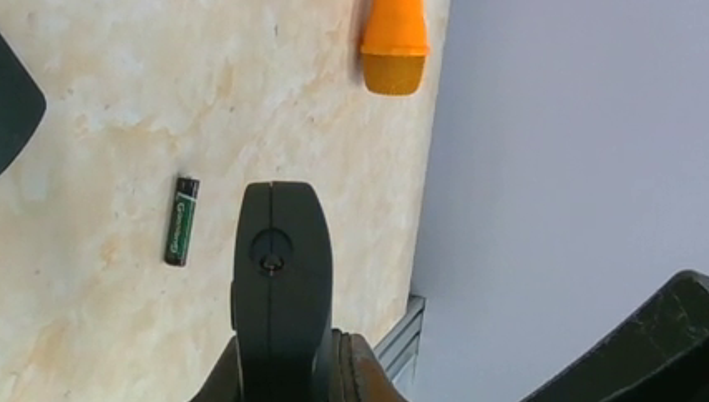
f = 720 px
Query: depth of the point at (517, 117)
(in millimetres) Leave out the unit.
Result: 795
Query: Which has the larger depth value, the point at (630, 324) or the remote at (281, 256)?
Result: point at (630, 324)
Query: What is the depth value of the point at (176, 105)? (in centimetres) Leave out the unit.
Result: 33.1
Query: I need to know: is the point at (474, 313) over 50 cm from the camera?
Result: yes
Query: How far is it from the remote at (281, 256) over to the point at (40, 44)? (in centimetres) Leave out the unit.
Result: 18.9
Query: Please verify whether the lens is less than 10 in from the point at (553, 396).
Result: yes
